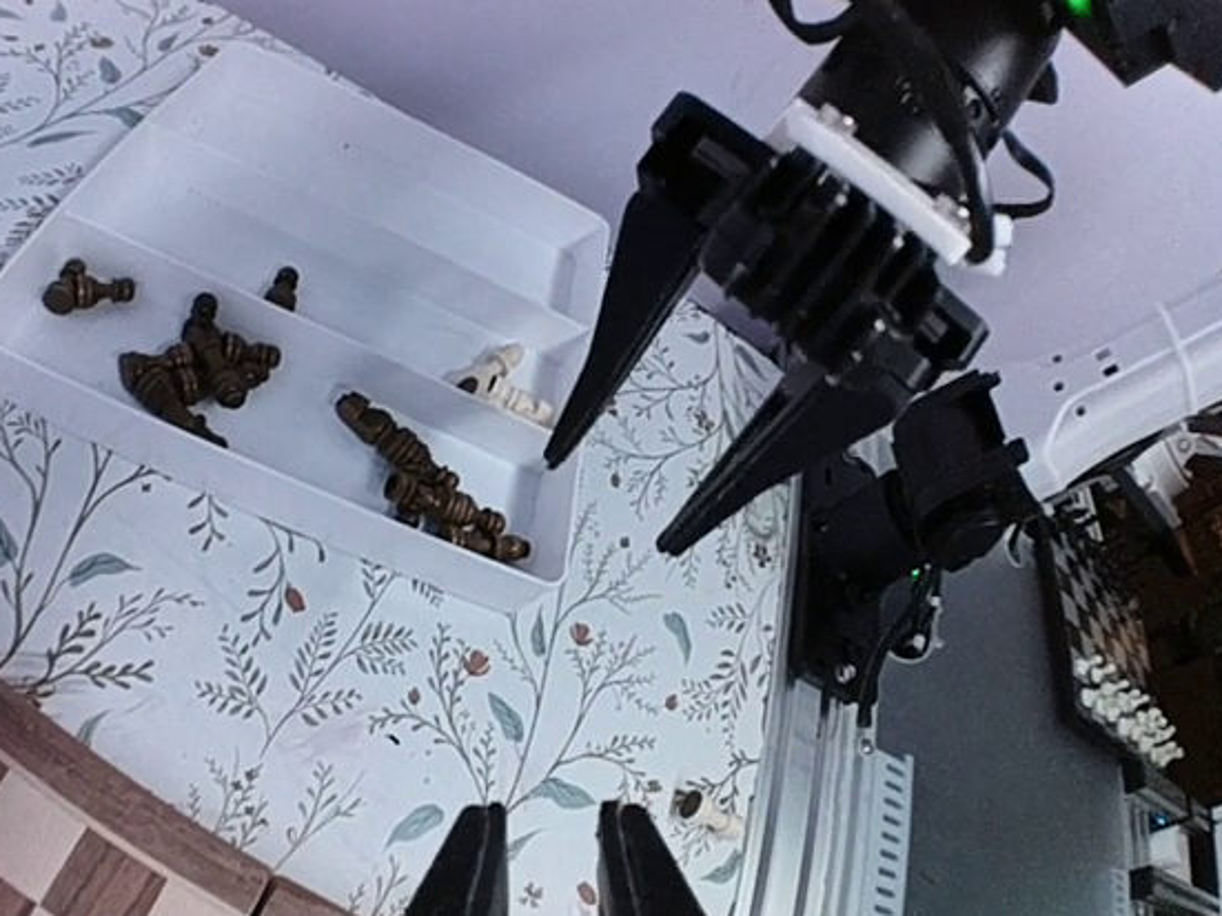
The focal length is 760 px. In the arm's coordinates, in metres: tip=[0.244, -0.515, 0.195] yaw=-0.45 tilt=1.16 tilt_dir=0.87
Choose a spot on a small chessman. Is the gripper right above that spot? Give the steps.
Small chessman: at (422, 489)
Where the gripper would land: (303, 879)
Error right in the picture ≈ 0.028 m
Error up in the picture ≈ 0.162 m
Picture right, in the arm's axes = (cos(yaw), sin(yaw)) = (cos(-0.45), sin(-0.45)) = (0.900, -0.435)
Picture up, in the arm's axes = (-sin(yaw), cos(yaw)) = (0.435, 0.900)
Move = error right · picture right + error up · picture up = 0.028 · (0.900, -0.435) + 0.162 · (0.435, 0.900) = (0.096, 0.134) m
New position = tip + move = (0.244, -0.515) + (0.096, 0.134) = (0.340, -0.381) m
Distance to move = √(0.096² + 0.134²) = 0.165 m
Lined up (within 0.02 m)? 0.165 ≥ 0.02, so no
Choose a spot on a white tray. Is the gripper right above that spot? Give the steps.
White tray: at (433, 256)
Where the gripper would land: (303, 879)
Error right in the picture ≈ 0.011 m
Error up in the picture ≈ 0.292 m
Picture right, in the arm's axes = (cos(yaw), sin(yaw)) = (cos(-0.45), sin(-0.45)) = (0.900, -0.435)
Picture up, in the arm's axes = (-sin(yaw), cos(yaw)) = (0.435, 0.900)
Move = error right · picture right + error up · picture up = 0.011 · (0.900, -0.435) + 0.292 · (0.435, 0.900) = (0.137, 0.258) m
New position = tip + move = (0.244, -0.515) + (0.137, 0.258) = (0.381, -0.257) m
Distance to move = √(0.137² + 0.258²) = 0.292 m
Lined up (within 0.02 m)? 0.292 ≥ 0.02, so no
